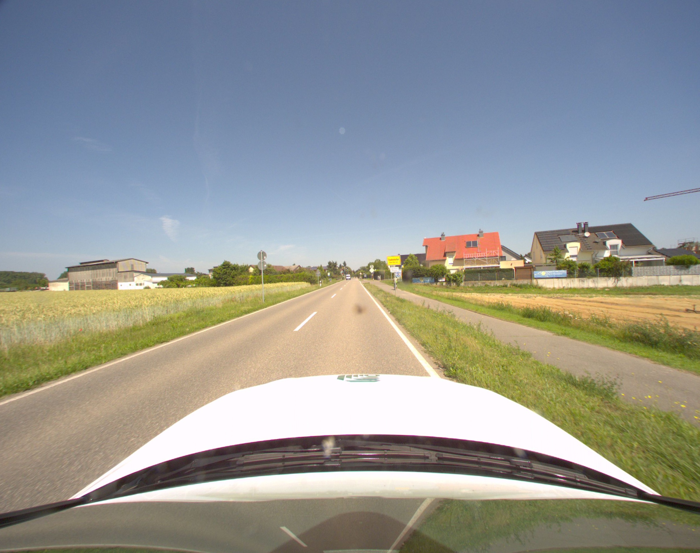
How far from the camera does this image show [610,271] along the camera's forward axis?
36.1m

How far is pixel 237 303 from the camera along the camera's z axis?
16.1m

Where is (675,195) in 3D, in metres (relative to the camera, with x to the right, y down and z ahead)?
(86.83, -21.24, 71.01)

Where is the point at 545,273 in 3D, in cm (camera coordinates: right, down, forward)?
(2844, -29, 3898)

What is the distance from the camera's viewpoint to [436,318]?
9027 mm

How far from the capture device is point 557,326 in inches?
361

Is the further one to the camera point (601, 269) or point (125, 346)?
point (601, 269)

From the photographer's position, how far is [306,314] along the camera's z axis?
11.0 meters

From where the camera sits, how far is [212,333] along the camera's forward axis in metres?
8.02

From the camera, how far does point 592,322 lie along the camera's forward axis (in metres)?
8.55

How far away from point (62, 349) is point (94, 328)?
231 centimetres

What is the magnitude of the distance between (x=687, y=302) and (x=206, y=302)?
32.6m

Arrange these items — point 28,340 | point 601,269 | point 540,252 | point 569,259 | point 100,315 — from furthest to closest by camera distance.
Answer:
point 540,252 > point 569,259 > point 601,269 > point 100,315 > point 28,340

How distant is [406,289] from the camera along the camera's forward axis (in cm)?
3465

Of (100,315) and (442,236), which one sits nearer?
(100,315)

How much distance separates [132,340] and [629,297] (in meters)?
36.1

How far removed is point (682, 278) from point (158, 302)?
5424 cm

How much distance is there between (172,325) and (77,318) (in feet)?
8.88

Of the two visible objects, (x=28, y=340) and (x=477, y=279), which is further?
(x=477, y=279)

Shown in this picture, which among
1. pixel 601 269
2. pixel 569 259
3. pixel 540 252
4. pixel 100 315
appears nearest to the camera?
pixel 100 315

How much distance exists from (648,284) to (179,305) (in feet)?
169

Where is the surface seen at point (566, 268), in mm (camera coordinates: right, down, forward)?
(30742, -935, 38054)

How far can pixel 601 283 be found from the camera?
119ft
